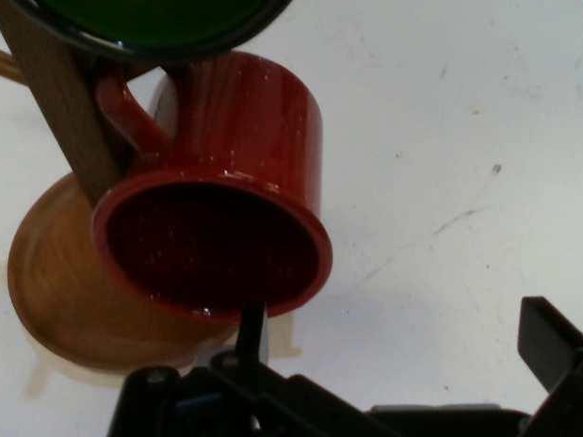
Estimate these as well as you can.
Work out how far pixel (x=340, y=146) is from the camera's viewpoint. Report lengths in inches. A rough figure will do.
15 inches from the camera.
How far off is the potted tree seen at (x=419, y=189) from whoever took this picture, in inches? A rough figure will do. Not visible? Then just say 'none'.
none
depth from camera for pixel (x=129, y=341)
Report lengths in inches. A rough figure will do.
11 inches or so.
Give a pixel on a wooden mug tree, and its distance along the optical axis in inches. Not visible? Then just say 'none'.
(x=57, y=116), 9 inches
